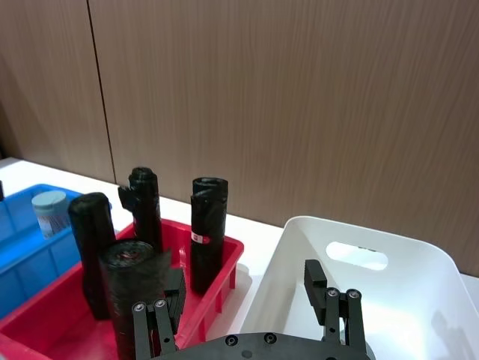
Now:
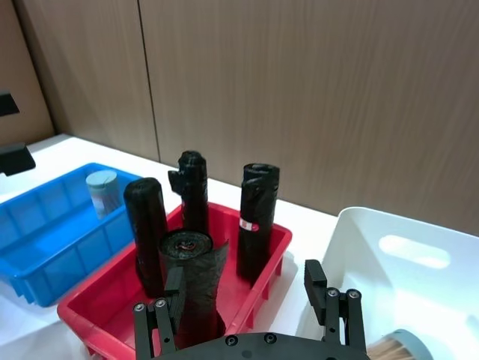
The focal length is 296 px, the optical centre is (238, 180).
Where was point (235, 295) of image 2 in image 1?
[188, 311]
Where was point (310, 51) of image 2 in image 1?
[256, 73]
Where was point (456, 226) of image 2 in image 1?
[396, 232]
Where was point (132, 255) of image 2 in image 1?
[78, 275]
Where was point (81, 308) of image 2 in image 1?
[17, 334]
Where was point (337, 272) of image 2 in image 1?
[286, 281]
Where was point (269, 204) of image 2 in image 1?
[218, 216]
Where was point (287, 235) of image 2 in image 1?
[238, 247]
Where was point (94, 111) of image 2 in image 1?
[46, 133]
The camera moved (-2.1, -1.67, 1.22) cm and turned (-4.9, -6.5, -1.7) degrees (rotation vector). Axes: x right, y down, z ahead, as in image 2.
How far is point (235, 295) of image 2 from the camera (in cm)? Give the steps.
In image 1: (188, 311)
Lens distortion: small
With the camera's turn undone = (188, 311) rotated by (4.9, 6.5, 1.7) degrees = (220, 279)
Disparity in y = 279 - 295 = -16 px
Pixels from centre = 279 - 180 = 99 px
Depth = (focal length * move down - pixels from centre * move ahead) / disparity = (296 * (-1.67) - 99 * 1.22) / (-16) = (-494.32 - 120.78) / (-16) = -615.1 / (-16) = 38.4 cm
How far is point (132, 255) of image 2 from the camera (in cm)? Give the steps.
In image 1: (78, 275)
Lens distortion: small
With the camera's turn undone = (78, 275) rotated by (4.9, 6.5, 1.7) degrees = (120, 240)
Disparity in y = 240 - 255 = -15 px
Pixels from centre = 240 - 180 = 60 px
Depth = (focal length * move down - pixels from centre * move ahead) / disparity = (296 * (-1.67) - 60 * 1.22) / (-15) = (-494.32 - 73.2) / (-15) = -567.52 / (-15) = 37.8 cm
